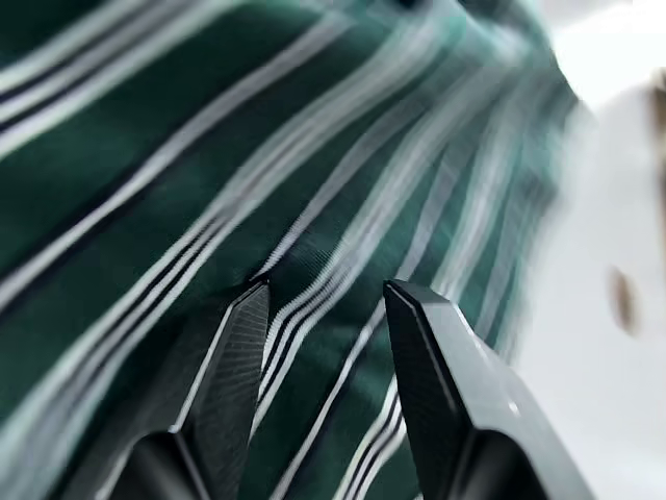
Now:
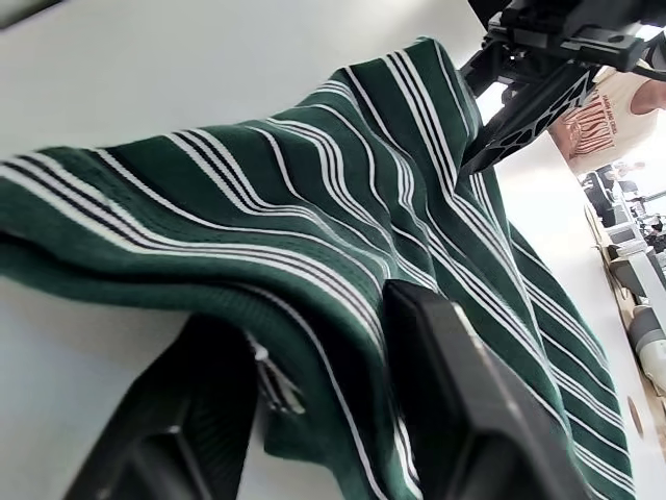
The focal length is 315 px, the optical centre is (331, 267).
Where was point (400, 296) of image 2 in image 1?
on the gripper
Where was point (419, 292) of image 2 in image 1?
on the gripper
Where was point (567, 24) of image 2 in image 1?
out of view
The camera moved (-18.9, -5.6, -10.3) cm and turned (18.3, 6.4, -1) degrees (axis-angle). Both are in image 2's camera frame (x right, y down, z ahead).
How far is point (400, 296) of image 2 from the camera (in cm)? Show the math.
Match in image 1: it moves with the camera, so can't triangulate
Depth by eye ≈ 7.3 cm
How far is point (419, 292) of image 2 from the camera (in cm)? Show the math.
Match in image 1: it moves with the camera, so can't triangulate
Depth by eye ≈ 7.7 cm
